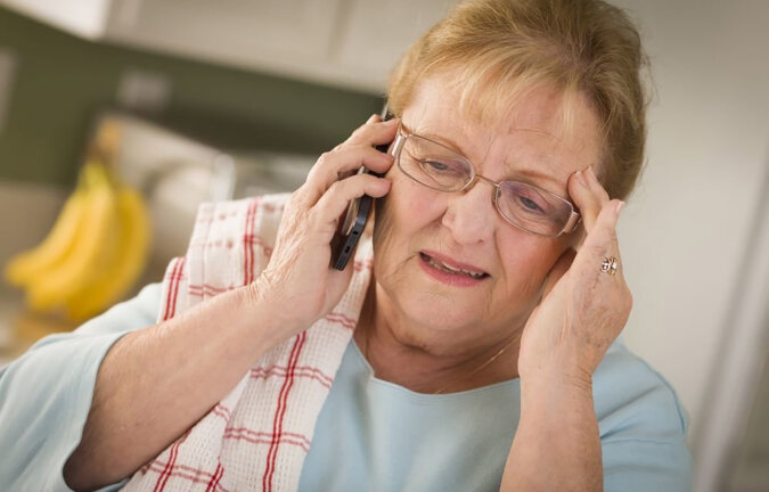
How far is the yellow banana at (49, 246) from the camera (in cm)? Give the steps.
Endpoints: (85, 201), (7, 281)
Real span ≈ 27.9 cm
Span in pixels = sqrt((85 - 7)^2 + (281 - 201)^2) = 112 px
Focal length ≈ 870 px
Distance from the camera = focal length * real span / span in pixels = 870 * 27.9 / 112 = 216.7 cm
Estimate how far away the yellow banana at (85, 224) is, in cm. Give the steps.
Endpoints: (105, 169), (36, 310)
Real span ≈ 38.7 cm
Span in pixels = sqrt((105 - 36)^2 + (310 - 169)^2) = 157 px
Distance from the camera = focal length * real span / span in pixels = 870 * 38.7 / 157 = 214.5 cm
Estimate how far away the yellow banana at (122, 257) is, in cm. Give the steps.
Endpoints: (134, 188), (79, 322)
Real span ≈ 36.7 cm
Span in pixels = sqrt((134 - 79)^2 + (322 - 188)^2) = 145 px
Distance from the camera = focal length * real span / span in pixels = 870 * 36.7 / 145 = 220.2 cm
